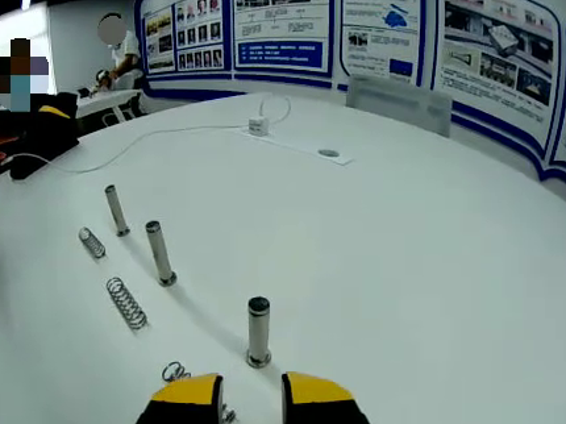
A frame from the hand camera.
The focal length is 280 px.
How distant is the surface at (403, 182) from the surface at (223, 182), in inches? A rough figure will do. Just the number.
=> 11
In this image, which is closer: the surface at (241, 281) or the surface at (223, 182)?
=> surface at (241, 281)
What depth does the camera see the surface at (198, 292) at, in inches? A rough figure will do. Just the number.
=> 8
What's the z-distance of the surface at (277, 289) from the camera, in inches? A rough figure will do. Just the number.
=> 9
